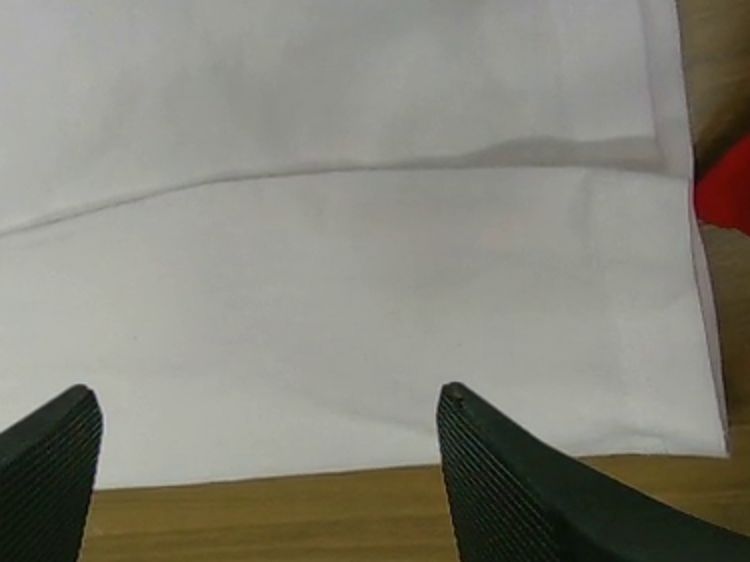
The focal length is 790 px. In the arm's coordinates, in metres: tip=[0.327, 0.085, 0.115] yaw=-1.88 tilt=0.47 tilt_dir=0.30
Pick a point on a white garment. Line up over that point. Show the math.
White garment: pixel (323, 83)
Spot straight below the gripper: (367, 212)
Error right in the image ≈ -0.014 m
Error up in the image ≈ 0.037 m
Image right, in the arm's axes = (cos(yaw), sin(yaw)) = (cos(-1.88), sin(-1.88)) = (-0.304, -0.953)
Image up, in the arm's axes = (-sin(yaw), cos(yaw)) = (0.953, -0.304)
Move = error right × image right + error up × image up = -0.014 × (-0.304, -0.953) + 0.037 × (0.953, -0.304) = (0.040, 0.002) m
Target = tip + move = (0.327, 0.085) + (0.040, 0.002) = (0.367, 0.087) m
Length of the move = √(0.040² + 0.002²) = 0.040 m
Lined up to begin with (within 0.02 m)? 0.040 ≥ 0.02, so no
